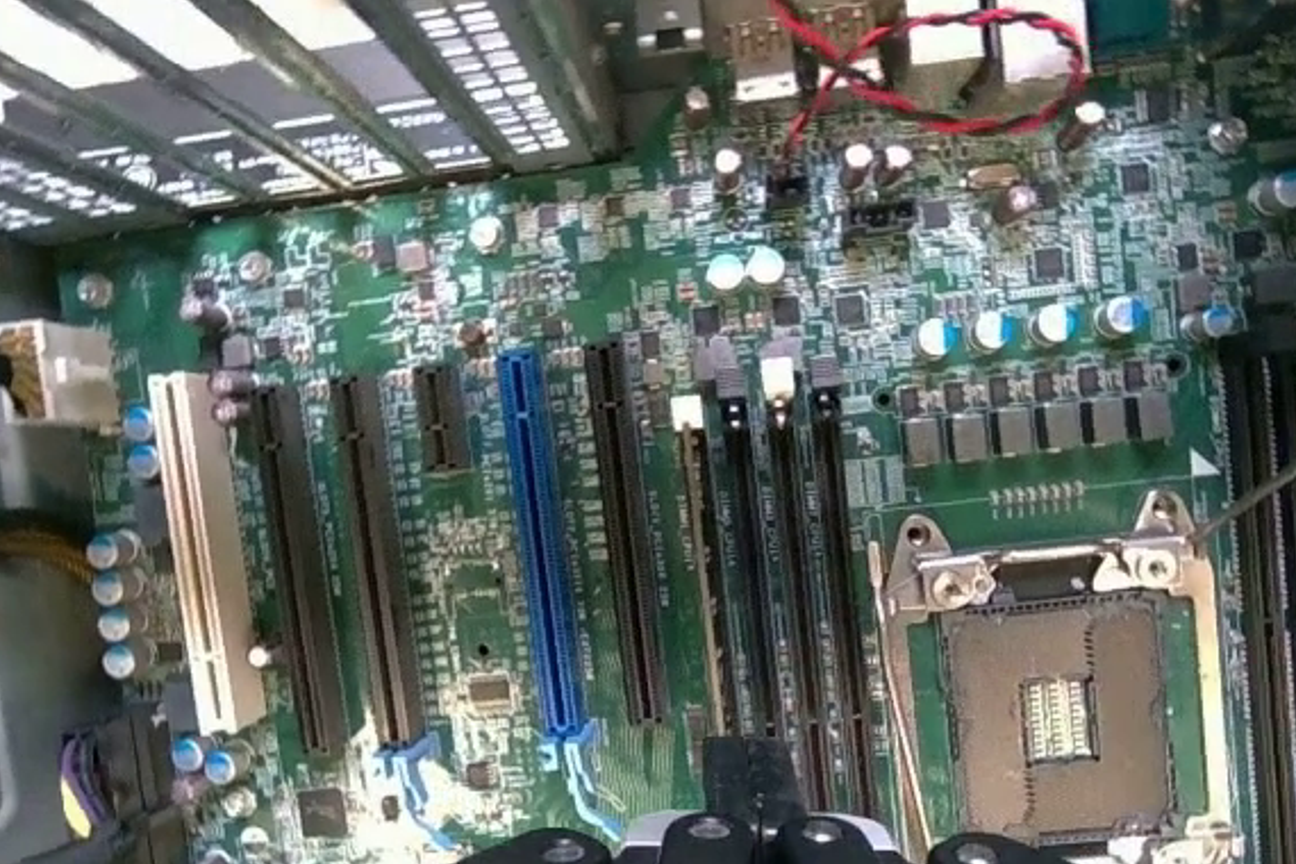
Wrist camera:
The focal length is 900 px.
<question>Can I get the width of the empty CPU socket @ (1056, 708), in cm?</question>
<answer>Best guess: 4.7 cm.</answer>
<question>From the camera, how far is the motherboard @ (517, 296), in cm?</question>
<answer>Roughly 21.3 cm.</answer>
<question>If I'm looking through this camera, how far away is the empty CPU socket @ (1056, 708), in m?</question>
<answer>I'd say 0.208 m.</answer>
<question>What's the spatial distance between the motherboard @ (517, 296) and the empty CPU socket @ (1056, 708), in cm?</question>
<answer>Roughly 16.0 cm in a straight line.</answer>
